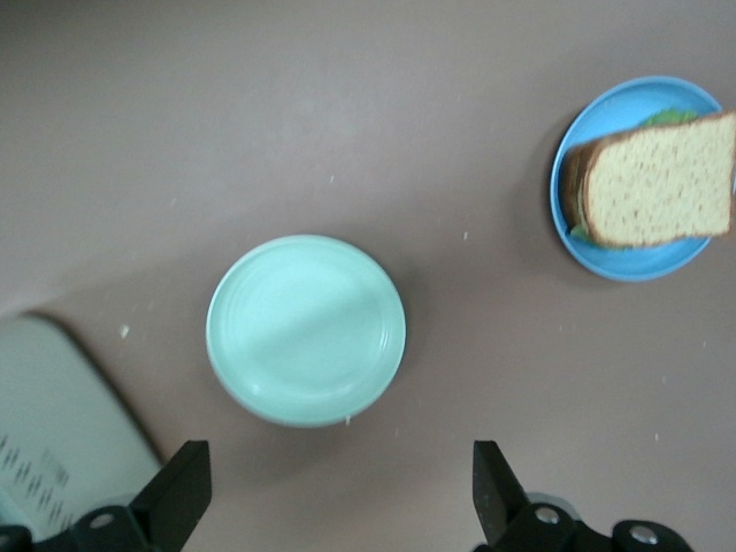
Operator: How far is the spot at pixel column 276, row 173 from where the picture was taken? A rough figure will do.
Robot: 435 millimetres
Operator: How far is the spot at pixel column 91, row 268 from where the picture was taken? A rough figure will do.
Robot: 439 millimetres
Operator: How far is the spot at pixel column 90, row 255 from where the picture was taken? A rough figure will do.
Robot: 437 millimetres
